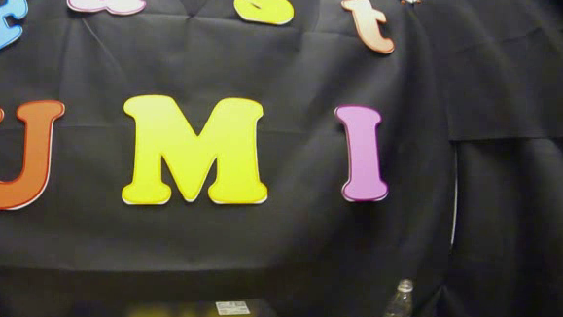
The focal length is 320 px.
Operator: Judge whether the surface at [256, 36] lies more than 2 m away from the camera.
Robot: no
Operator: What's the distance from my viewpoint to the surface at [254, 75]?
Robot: That's 0.802 m.
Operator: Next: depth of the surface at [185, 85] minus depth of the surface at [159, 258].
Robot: 0.116 m, approximately.
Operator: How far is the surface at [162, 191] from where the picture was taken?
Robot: 0.645 m from the camera.
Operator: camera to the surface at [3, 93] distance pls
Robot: It's about 0.537 m away.
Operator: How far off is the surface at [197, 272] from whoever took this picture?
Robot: Looks like 0.635 m.
